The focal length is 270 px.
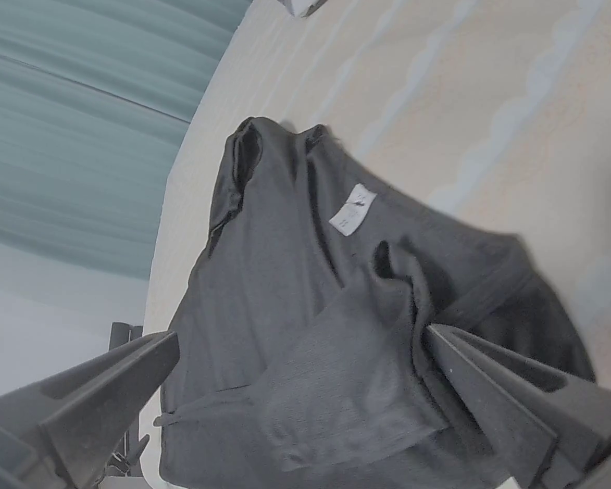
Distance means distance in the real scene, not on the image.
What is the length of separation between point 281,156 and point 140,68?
1.490m

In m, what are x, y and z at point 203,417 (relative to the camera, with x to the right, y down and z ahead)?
(-0.121, 0.218, 0.298)

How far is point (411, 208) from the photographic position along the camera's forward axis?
0.142m

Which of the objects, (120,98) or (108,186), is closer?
(120,98)

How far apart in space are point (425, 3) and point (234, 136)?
24.9 centimetres

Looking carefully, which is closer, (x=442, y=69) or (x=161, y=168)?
(x=442, y=69)

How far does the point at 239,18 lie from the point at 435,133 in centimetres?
149.2

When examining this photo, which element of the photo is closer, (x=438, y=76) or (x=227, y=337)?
(x=438, y=76)

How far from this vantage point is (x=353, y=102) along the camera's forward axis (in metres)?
0.198

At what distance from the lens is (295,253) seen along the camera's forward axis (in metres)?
0.218

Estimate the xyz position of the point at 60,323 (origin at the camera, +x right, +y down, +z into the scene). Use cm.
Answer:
(-191.5, 70.5, 166.2)

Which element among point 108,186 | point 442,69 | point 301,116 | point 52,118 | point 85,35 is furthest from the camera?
point 108,186

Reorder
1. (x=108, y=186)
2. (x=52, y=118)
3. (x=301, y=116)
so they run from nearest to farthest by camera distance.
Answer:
(x=301, y=116) → (x=52, y=118) → (x=108, y=186)

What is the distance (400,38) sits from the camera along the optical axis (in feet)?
0.535

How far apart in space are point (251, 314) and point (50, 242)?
2.486 meters

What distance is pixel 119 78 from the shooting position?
110.8 cm

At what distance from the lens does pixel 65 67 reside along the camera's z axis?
935 millimetres

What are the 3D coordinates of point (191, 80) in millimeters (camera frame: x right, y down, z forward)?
(-637, -889, 1245)

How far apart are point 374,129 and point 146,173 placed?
6.060 ft

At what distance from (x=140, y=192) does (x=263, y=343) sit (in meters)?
1.895

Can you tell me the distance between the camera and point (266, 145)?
0.262 metres

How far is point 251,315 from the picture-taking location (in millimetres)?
257

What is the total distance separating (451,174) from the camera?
127 mm
